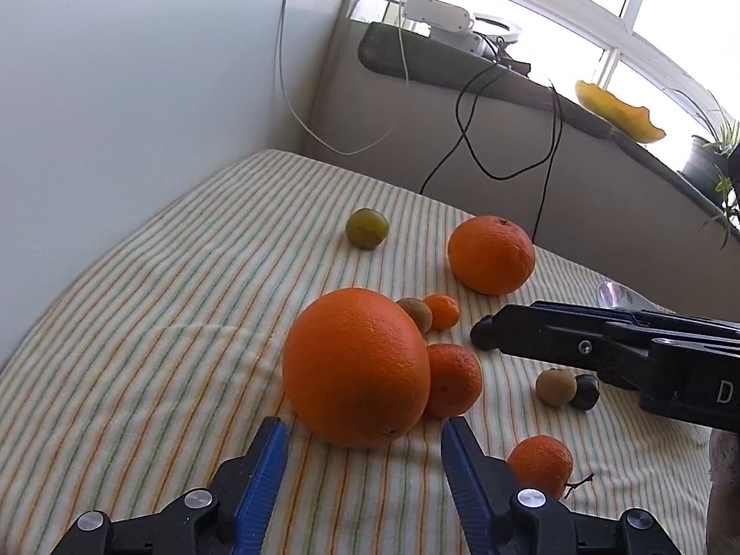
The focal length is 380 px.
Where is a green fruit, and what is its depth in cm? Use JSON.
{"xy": [366, 227], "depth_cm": 29.2}
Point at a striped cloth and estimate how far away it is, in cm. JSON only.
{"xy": [147, 378], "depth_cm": 16.2}
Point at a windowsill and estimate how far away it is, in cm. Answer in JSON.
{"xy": [432, 62], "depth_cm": 46.2}
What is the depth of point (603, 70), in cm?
90.8
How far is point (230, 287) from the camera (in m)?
0.224
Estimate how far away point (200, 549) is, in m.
0.066
